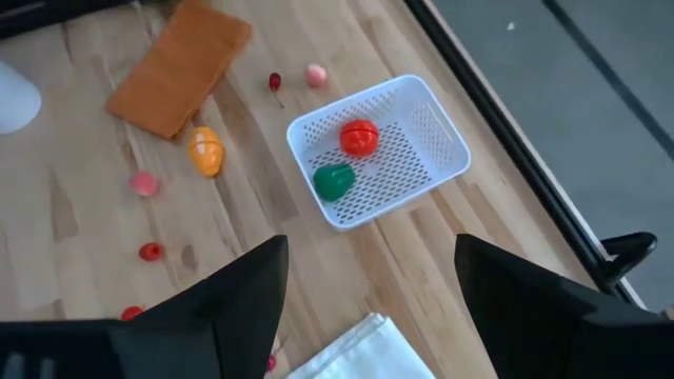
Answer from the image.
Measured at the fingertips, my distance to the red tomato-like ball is thirty-six centimetres.
